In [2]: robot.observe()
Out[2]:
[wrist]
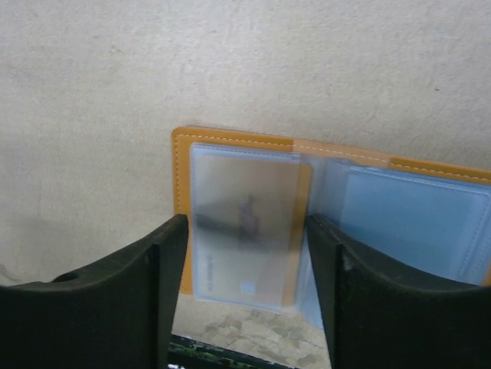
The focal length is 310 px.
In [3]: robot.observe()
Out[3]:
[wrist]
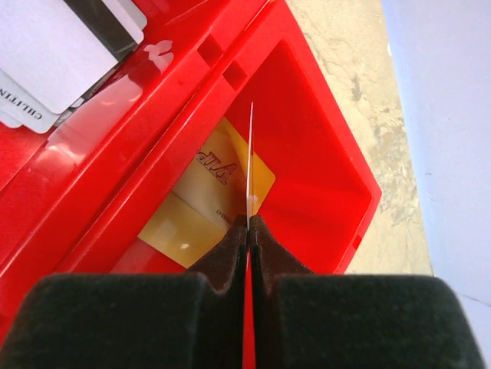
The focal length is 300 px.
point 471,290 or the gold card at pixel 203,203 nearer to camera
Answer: the gold card at pixel 203,203
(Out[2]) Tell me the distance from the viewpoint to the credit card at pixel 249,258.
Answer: The depth is 16.9 centimetres.
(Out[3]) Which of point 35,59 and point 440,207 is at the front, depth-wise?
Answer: Point 35,59 sits closer.
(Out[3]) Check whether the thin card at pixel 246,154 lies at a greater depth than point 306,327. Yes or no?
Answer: yes
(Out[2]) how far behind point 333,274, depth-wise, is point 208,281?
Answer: 7.8 centimetres behind.
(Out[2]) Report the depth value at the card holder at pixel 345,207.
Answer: Roughly 13.8 centimetres.
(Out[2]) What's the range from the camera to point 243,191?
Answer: About 15.5 centimetres from the camera.
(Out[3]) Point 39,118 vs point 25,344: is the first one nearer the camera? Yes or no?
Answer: no
